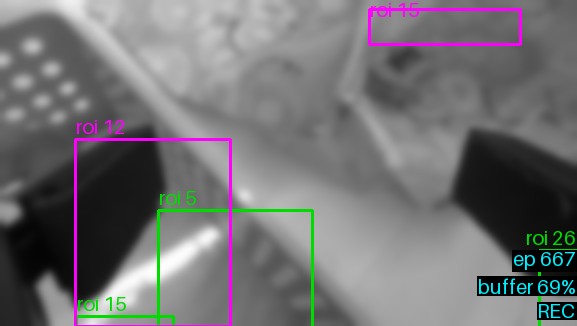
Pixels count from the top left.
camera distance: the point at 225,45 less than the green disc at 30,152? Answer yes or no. no
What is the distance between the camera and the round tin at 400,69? Looks like 24.1 centimeters.
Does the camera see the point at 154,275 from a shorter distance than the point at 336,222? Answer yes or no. yes
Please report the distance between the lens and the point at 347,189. Looks like 21.6 centimeters.
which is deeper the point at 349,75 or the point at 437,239 The more distant is the point at 437,239.
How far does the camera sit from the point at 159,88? 22.5 centimeters or so.
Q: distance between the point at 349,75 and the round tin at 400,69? roughly 11.0 centimeters
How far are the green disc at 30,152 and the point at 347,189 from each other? That's roughly 18.4 centimeters.
